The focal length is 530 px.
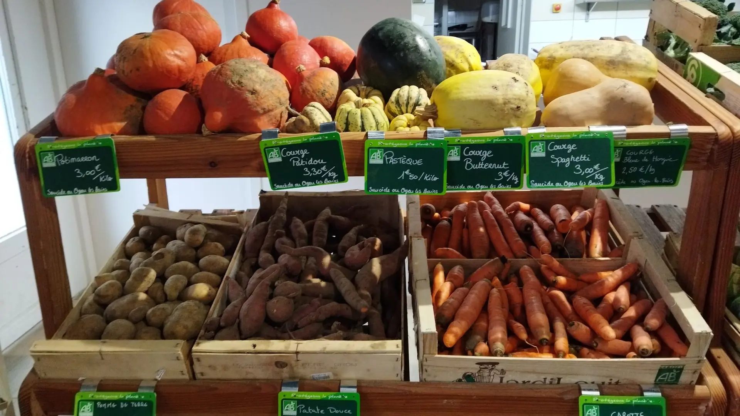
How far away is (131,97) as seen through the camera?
1.05 meters

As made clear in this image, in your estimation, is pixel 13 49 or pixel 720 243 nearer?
pixel 720 243

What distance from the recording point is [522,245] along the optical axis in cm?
144

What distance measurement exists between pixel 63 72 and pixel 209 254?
1.67 m

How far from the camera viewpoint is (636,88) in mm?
1022

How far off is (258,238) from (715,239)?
3.44ft

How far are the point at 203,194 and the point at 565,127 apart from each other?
7.31 ft

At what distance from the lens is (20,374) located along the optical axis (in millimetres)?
2340

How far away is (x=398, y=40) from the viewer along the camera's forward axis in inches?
46.6

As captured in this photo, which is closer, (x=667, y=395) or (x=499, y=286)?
(x=667, y=395)

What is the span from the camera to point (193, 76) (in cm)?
112

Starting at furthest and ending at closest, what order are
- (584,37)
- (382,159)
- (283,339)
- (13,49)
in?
(584,37) → (13,49) → (283,339) → (382,159)

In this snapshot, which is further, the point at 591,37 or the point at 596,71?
the point at 591,37

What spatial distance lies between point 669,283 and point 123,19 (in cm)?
241

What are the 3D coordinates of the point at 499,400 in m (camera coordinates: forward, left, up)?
(1.04, -0.25, -0.38)

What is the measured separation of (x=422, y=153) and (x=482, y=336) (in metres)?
0.46

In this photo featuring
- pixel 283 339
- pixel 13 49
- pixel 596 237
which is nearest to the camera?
pixel 283 339

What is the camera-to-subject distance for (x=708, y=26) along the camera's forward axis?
4.23 feet

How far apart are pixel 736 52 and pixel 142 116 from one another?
1.40 meters

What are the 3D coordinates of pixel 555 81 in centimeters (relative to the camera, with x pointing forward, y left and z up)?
(116, -41, 28)

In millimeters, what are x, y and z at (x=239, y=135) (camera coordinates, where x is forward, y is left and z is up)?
(974, 240, 133)

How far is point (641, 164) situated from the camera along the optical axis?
95cm

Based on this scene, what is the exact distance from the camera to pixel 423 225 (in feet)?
5.30
